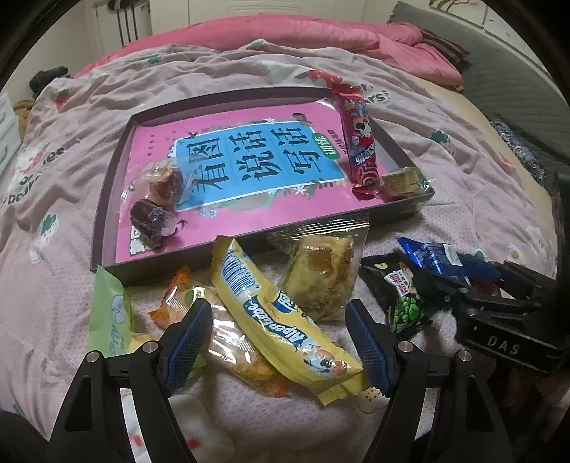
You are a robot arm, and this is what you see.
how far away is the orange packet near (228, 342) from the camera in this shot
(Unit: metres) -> about 0.108 metres
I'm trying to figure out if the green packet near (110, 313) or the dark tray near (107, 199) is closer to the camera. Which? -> the green packet
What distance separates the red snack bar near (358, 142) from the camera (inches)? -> about 7.1 inches
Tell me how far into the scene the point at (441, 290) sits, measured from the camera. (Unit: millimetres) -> about 121 millimetres
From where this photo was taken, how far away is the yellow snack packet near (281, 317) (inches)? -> about 4.2 inches
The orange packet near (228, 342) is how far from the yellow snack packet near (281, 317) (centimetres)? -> about 3.3 centimetres
